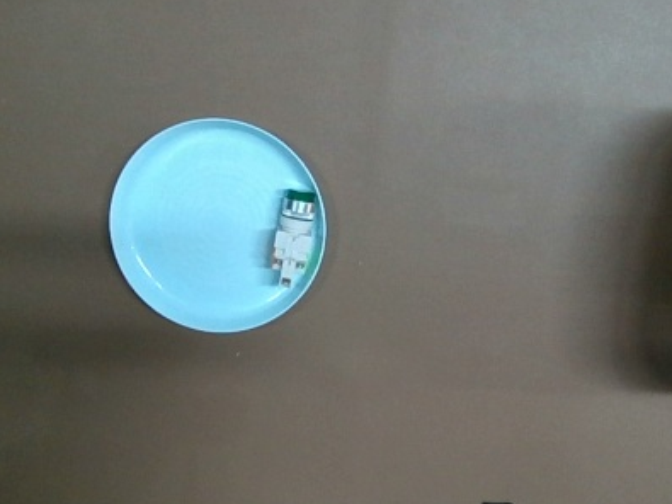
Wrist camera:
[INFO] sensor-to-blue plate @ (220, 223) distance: 576 mm.
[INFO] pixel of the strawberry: Strawberry not found.
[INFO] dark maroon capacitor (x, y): No dark maroon capacitor in this image.
